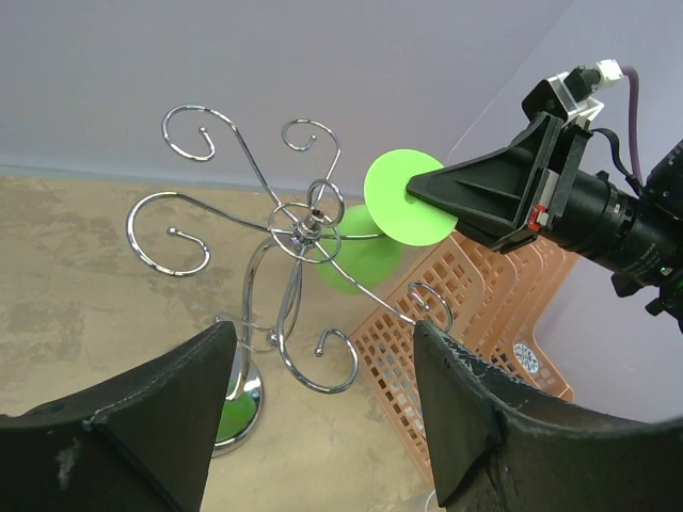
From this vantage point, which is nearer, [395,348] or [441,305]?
[441,305]

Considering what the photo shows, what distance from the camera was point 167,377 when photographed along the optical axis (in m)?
0.092

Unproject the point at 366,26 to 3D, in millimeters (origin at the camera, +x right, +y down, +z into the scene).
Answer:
(31, -365, 644)

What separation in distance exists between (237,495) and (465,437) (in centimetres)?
46.9

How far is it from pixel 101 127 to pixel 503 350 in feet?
2.464

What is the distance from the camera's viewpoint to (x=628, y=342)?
2.320 feet

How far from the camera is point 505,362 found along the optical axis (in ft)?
2.418

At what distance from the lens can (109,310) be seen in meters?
0.526

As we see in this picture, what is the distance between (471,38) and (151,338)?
722 millimetres

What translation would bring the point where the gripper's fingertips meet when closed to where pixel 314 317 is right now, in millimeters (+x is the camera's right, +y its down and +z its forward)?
(-45, 69, 532)

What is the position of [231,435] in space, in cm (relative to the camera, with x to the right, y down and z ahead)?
(-13.7, 20.8, 48.7)

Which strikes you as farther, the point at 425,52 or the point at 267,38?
the point at 425,52

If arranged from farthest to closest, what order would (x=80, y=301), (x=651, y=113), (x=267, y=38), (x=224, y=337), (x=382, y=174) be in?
(x=651, y=113)
(x=267, y=38)
(x=80, y=301)
(x=382, y=174)
(x=224, y=337)

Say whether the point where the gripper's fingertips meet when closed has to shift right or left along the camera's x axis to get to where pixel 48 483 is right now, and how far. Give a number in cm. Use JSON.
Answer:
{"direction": "left", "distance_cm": 3.2}

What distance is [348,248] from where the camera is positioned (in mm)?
351

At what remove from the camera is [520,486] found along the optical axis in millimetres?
62

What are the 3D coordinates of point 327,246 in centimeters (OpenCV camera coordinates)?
(-1.7, -1.1, 34.9)

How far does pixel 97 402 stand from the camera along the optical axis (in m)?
0.076

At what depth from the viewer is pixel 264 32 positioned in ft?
1.942

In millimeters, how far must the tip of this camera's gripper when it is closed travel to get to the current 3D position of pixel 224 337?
34

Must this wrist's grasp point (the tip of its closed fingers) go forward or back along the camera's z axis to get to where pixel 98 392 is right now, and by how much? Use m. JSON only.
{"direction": "back", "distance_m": 0.064}

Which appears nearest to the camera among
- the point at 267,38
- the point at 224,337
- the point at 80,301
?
the point at 224,337

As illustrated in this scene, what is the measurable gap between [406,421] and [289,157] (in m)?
0.521

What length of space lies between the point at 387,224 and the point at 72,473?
0.811ft

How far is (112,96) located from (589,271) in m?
0.830

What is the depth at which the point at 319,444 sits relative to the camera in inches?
21.68
